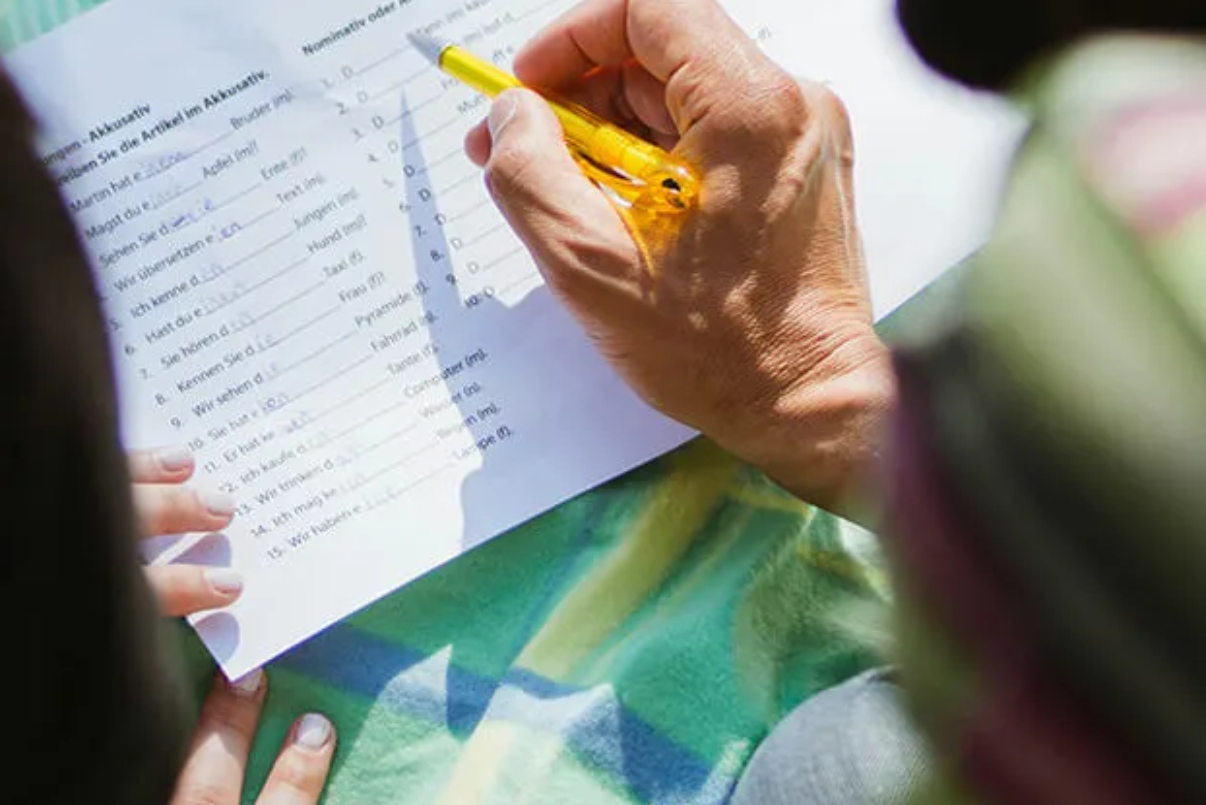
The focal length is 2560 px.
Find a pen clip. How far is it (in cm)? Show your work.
Location: (631, 189)
Endpoints: (572, 158), (687, 210)
Span in the image = sqrt((687 - 572)^2 + (210 - 158)^2) = 126 px
Physical span: about 3.5 cm
Depth = focal length * physical span / span in the image = 2560 * 3.5 / 126 = 71.1 cm
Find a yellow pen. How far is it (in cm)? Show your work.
Location: (580, 134)
Endpoints: (410, 37), (693, 200)
Span in the image = sqrt((693 - 410)^2 + (200 - 37)^2) = 327 px
Physical span: about 9.2 cm
Depth = focal length * physical span / span in the image = 2560 * 9.2 / 327 = 72.0 cm
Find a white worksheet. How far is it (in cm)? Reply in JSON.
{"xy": [371, 183], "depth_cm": 74.4}
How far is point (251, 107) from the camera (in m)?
0.749
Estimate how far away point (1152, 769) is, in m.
0.477
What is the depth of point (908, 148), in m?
0.749
